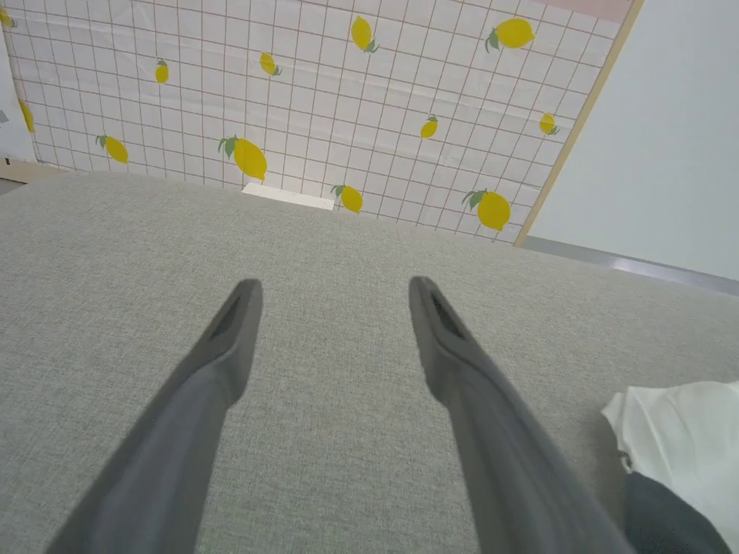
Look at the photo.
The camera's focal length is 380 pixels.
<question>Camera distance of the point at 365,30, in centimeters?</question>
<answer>72.5 centimeters</answer>
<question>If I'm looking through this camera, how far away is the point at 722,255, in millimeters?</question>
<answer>1218 millimeters</answer>
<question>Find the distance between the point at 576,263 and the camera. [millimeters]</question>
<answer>432 millimeters</answer>
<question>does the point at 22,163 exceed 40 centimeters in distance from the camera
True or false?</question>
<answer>true</answer>
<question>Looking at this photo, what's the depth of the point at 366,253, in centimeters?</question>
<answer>35.2 centimeters</answer>
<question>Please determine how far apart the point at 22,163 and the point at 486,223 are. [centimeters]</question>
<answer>122.9 centimeters</answer>
